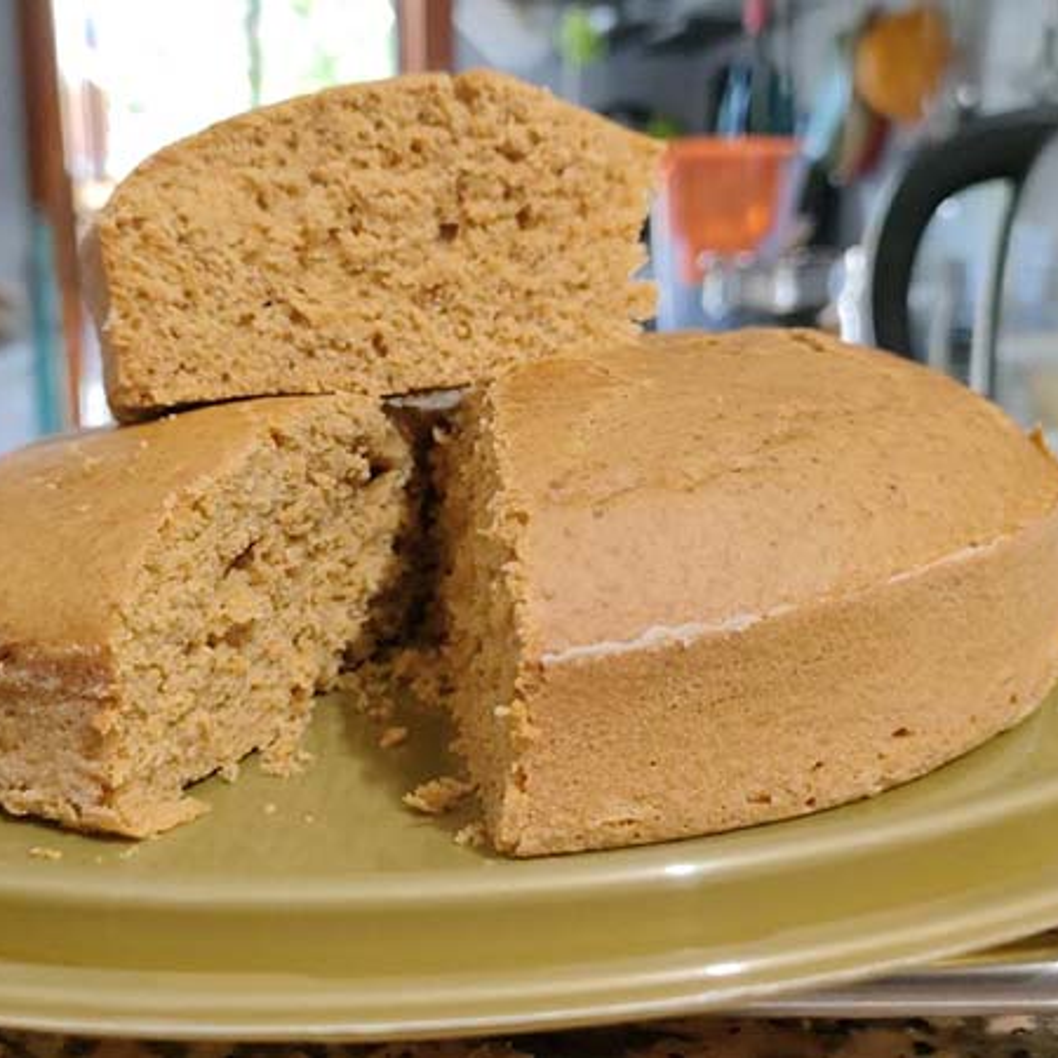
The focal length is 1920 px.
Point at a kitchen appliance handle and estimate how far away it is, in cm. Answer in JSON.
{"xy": [939, 186], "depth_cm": 66.7}
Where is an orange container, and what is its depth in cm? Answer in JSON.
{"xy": [725, 196], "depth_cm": 117.3}
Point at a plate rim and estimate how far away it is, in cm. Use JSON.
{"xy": [372, 882], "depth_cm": 33.9}
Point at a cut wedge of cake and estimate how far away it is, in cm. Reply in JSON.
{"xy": [739, 581], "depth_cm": 40.2}
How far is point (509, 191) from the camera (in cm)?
49.7
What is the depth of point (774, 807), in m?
0.403
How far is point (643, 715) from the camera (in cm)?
39.8
